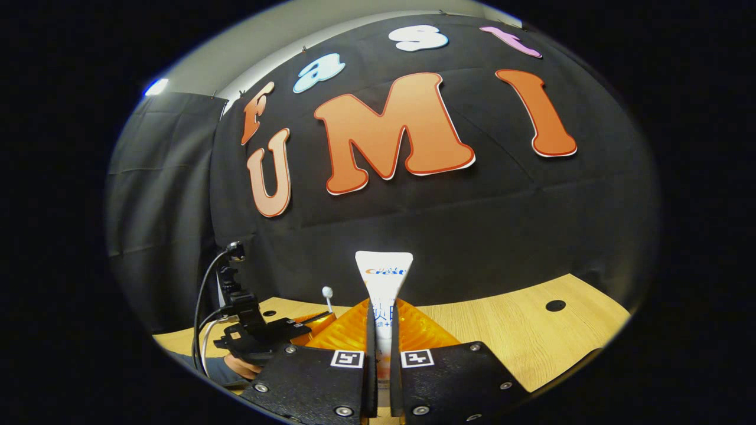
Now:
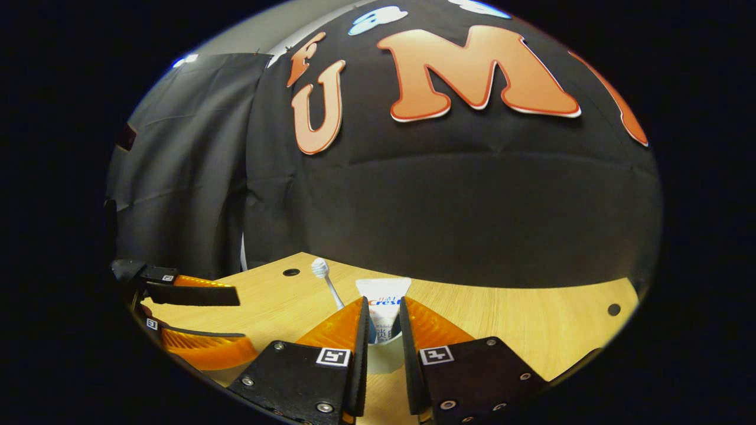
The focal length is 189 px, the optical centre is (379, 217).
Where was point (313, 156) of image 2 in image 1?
[271, 219]
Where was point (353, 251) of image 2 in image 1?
[315, 293]
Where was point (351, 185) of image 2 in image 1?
[304, 243]
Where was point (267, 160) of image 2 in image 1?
[231, 218]
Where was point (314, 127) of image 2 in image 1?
[269, 194]
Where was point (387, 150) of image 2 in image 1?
[327, 216]
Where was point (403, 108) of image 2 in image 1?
[334, 184]
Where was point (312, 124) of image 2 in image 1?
[267, 190]
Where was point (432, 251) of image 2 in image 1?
hidden
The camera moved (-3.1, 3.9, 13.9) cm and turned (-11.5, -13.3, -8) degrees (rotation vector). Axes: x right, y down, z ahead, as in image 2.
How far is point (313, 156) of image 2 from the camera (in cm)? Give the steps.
Match in image 1: (271, 219)
Lens distortion: too large to triangulate
Estimated depth ≈ 50.6 cm
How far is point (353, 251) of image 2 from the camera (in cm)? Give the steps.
Match in image 1: (315, 293)
Lens distortion: too large to triangulate
Estimated depth ≈ 49.7 cm
